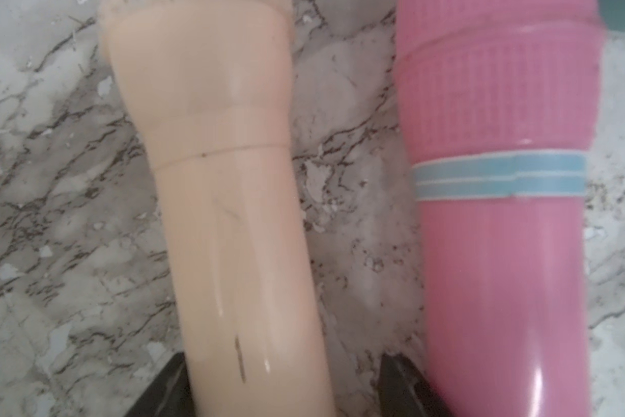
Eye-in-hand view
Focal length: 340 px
The gripper is lined up with the pink microphone once it moves 4.7 cm to the right and 5.4 cm up.
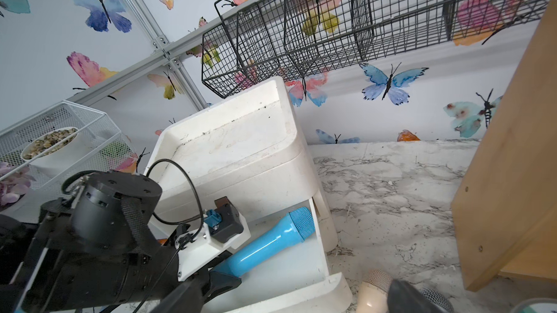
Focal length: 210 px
The gripper is lined up with the pulled-out white drawer at (279, 307) once it moves 1.1 cm to the left and 14.0 cm down.
